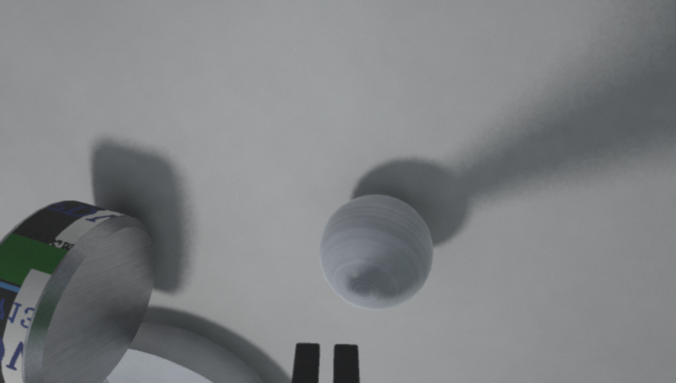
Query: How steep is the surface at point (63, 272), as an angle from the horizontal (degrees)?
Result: 75
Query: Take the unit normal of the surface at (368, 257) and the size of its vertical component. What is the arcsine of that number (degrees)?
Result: 54
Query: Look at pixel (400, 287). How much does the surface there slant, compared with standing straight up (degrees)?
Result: 54
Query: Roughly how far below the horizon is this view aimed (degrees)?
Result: 52
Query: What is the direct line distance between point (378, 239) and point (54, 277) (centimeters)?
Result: 12.0
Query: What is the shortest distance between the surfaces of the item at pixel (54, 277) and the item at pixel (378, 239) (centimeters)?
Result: 8.8
